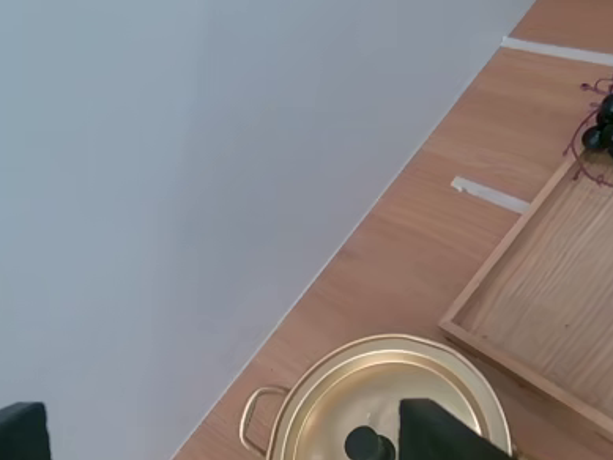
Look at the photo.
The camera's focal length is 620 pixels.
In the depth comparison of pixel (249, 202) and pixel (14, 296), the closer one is pixel (14, 296).
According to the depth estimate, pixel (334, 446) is 408mm from the camera.
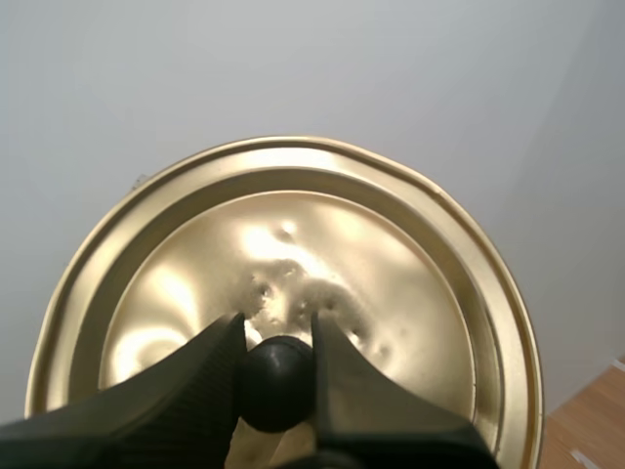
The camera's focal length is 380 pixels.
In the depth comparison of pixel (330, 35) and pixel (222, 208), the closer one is pixel (222, 208).
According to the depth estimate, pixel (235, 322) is 121mm from the camera.
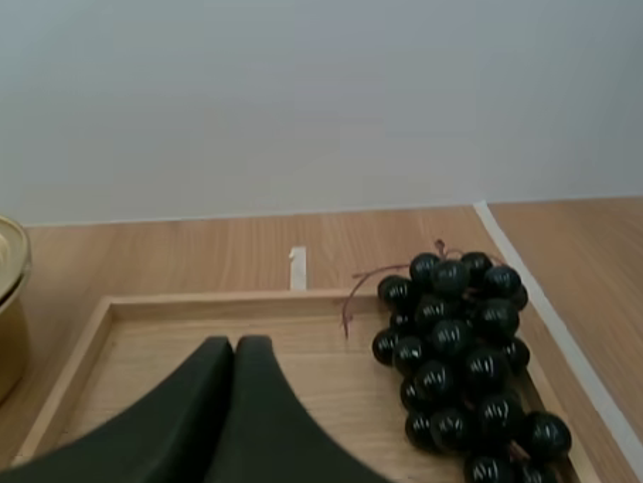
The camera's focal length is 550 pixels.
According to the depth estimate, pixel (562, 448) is 239mm from the camera.
